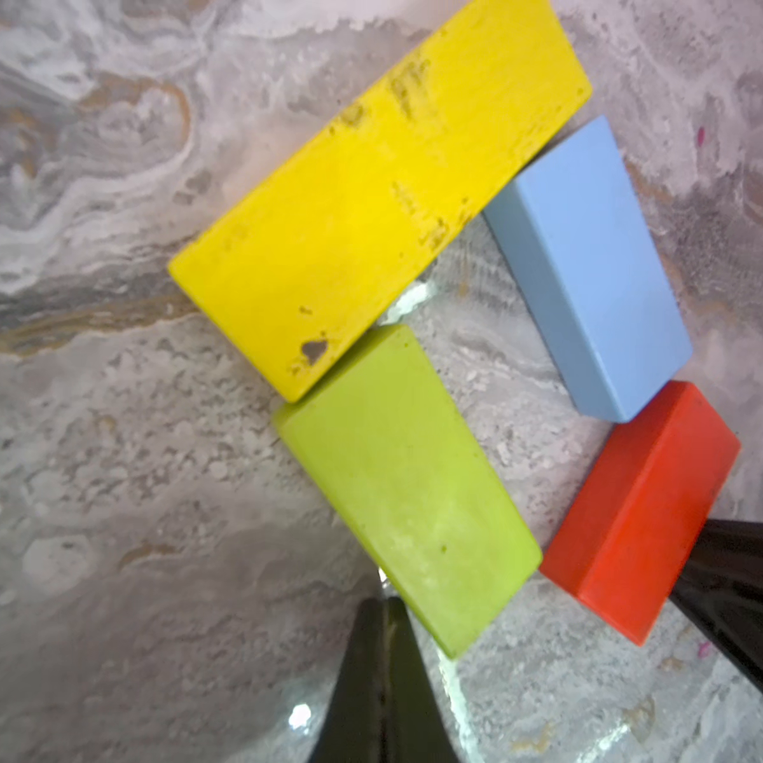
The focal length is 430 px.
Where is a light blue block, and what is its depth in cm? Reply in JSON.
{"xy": [567, 220], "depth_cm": 9.1}
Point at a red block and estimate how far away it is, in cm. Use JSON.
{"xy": [618, 552], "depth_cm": 10.4}
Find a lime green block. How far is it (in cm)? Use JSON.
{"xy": [376, 433], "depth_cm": 7.9}
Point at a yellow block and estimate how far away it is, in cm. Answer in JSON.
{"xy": [308, 258], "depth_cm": 7.3}
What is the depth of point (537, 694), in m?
0.118
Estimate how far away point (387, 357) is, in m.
0.079
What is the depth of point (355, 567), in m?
0.096
